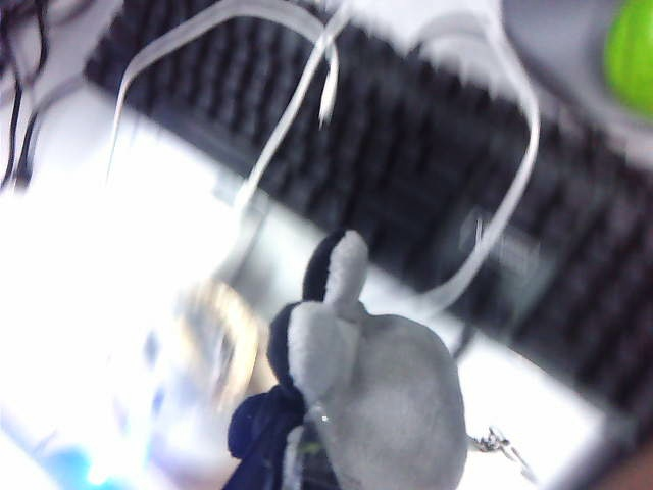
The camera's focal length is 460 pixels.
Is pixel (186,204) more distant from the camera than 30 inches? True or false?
False
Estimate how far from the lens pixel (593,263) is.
~9.6 inches
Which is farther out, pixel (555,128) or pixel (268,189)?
Pixel (268,189)
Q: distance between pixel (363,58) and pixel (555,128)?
~4.7 inches
